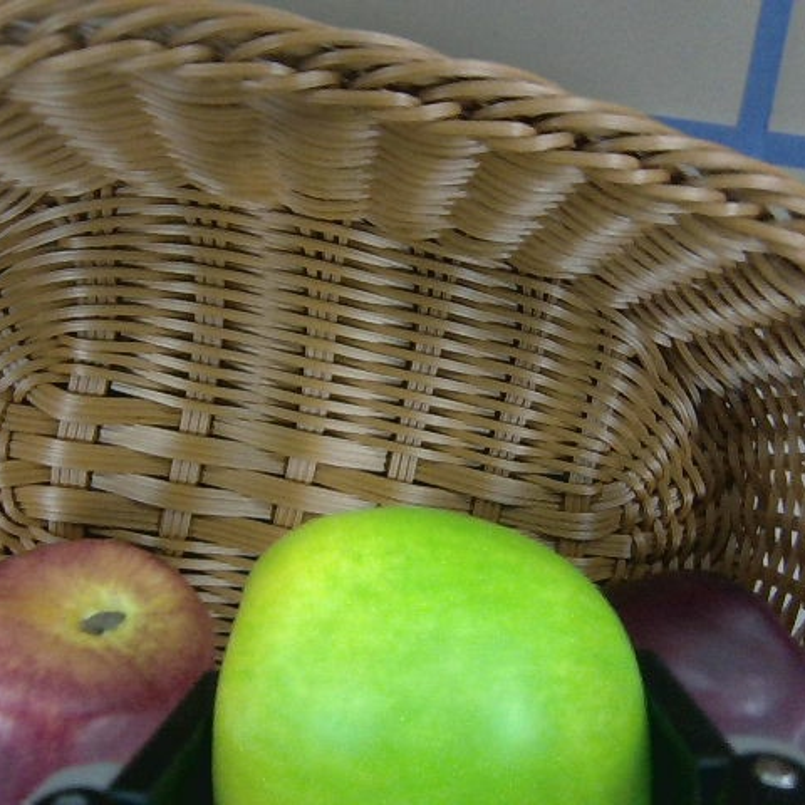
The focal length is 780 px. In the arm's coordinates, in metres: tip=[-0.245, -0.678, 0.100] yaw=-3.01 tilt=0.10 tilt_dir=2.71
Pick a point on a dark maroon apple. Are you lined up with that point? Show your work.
Dark maroon apple: pixel (66, 653)
Where the gripper would land: (373, 533)
Gap right in the picture ≈ -0.080 m
Gap up in the picture ≈ -0.005 m
Picture right, in the arm's axes = (cos(yaw), sin(yaw)) = (cos(-3.01), sin(-3.01)) = (-0.991, -0.131)
Picture up, in the arm's axes = (-sin(yaw), cos(yaw)) = (0.131, -0.991)
Move = gap right · picture right + gap up · picture up = -0.080 · (-0.991, -0.131) + (-0.005) · (0.131, -0.991) = (0.079, 0.015) m
Target = tip + move = (-0.245, -0.678) + (0.079, 0.015) = (-0.166, -0.663) m
Length of the move = √(0.079² + 0.015²) = 0.080 m
Lined up (within 0.02 m)? 0.080 ≥ 0.02, so no
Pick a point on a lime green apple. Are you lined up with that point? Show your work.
Lime green apple: pixel (420, 654)
Where the gripper would land: (373, 533)
Gap right in the picture ≈ -0.005 m, after correcting for the viewing angle (in raw pixels, the point is right of the landing spot)
Gap up in the picture ≈ 0.023 m, after correcting for the viewing angle (in raw pixels, the point is below the landing spot)
Picture right, in the arm's axes = (cos(yaw), sin(yaw)) = (cos(-3.01), sin(-3.01)) = (-0.991, -0.131)
Picture up, in the arm's axes = (-sin(yaw), cos(yaw)) = (0.131, -0.991)
Move = gap right · picture right + gap up · picture up = -0.005 · (-0.991, -0.131) + 0.023 · (0.131, -0.991) = (0.008, -0.022) m
Target = tip + move = (-0.245, -0.678) + (0.008, -0.022) = (-0.237, -0.700) m
Length of the move = √(0.008² + (-0.022)²) = 0.023 m
Lined up (within 0.02 m)? 0.023 ≥ 0.02, so no
